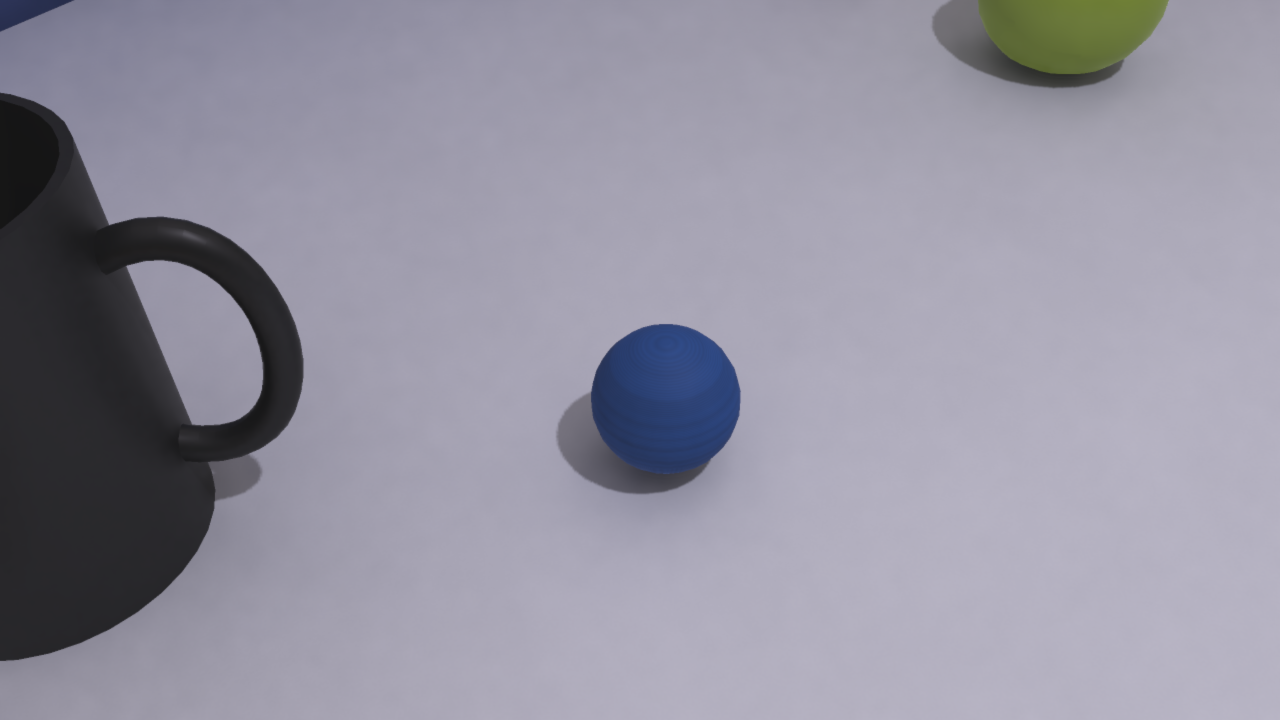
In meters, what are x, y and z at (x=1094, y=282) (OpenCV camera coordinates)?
(0.160, -0.027, 0.381)

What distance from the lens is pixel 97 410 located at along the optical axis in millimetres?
250

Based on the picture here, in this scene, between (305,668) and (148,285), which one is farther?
(148,285)

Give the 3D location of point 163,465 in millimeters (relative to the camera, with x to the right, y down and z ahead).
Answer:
(-122, 27, 277)

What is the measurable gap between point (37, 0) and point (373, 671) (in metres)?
0.459

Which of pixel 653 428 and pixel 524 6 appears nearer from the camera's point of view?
pixel 653 428

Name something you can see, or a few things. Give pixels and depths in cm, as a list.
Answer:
- ball [665, 398]: 28.9 cm

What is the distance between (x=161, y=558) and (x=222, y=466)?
4.2 cm

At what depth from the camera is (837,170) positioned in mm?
436

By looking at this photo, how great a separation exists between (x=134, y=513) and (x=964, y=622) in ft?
0.696

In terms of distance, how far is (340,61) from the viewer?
508 millimetres

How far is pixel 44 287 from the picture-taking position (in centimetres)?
22.7

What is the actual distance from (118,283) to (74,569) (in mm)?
71

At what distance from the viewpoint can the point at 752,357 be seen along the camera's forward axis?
1.162ft

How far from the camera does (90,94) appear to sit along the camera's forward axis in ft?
1.598

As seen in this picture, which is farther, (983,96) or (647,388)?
(983,96)

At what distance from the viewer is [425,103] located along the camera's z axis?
478mm

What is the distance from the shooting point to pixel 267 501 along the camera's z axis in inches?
12.25
